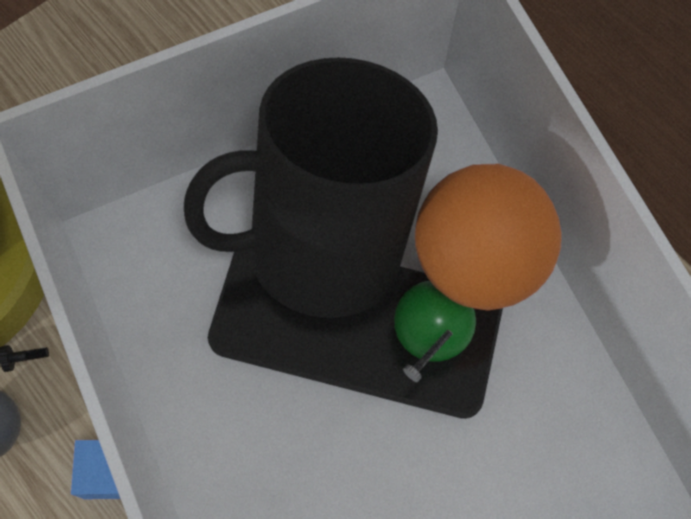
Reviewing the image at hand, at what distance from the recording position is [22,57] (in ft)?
1.883

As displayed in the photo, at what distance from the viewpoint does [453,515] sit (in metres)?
0.481

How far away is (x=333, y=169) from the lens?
1.697 feet

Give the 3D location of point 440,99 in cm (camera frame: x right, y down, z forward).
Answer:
(5.9, -9.9, 56.5)

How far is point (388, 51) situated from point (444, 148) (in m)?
0.069

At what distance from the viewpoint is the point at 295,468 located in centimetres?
48.7

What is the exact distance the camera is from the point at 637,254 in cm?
43.1

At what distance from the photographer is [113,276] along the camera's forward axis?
0.522m

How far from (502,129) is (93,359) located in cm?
26.0

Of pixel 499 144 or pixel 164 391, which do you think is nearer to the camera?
pixel 164 391

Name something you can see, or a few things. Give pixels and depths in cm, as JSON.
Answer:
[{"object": "mug", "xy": [315, 218], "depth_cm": 42.5}]

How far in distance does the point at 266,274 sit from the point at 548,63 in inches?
7.05

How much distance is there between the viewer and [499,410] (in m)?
0.500

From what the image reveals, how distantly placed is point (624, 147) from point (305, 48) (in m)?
0.924

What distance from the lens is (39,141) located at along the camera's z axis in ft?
1.479

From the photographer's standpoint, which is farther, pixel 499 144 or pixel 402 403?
pixel 499 144

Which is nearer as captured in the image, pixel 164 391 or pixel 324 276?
pixel 324 276

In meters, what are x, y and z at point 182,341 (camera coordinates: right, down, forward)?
(-0.091, 0.045, 0.510)
